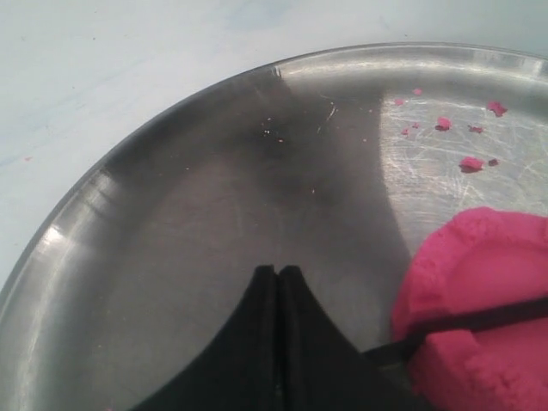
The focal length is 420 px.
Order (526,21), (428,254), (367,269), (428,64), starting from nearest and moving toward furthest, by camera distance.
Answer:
1. (428,254)
2. (367,269)
3. (428,64)
4. (526,21)

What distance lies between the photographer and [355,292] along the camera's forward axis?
5.69 inches

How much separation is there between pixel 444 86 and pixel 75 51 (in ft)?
0.772

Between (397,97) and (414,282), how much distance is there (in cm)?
11.6

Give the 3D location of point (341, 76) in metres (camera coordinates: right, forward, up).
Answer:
(0.035, 0.214, 0.066)

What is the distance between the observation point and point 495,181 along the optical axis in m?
0.171

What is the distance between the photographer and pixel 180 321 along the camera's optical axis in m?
0.146

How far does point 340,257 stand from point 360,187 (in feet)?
0.118

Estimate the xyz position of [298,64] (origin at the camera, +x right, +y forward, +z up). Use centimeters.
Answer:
(1.2, 21.5, 7.2)

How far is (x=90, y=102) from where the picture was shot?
242mm

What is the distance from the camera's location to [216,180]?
186 millimetres

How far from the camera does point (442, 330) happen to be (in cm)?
11.4

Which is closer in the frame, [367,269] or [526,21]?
[367,269]

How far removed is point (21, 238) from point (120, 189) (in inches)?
1.89

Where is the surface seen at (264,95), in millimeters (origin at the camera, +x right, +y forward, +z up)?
(-5, 210, 55)

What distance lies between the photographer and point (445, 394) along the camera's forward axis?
0.357ft

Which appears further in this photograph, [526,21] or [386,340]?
[526,21]

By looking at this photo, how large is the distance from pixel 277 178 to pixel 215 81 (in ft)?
0.303

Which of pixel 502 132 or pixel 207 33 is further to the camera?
pixel 207 33

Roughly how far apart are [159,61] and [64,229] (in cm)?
14.8

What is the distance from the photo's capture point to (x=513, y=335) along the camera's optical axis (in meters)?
0.112

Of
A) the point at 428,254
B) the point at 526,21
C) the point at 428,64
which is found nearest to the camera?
the point at 428,254

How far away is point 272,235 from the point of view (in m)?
0.165
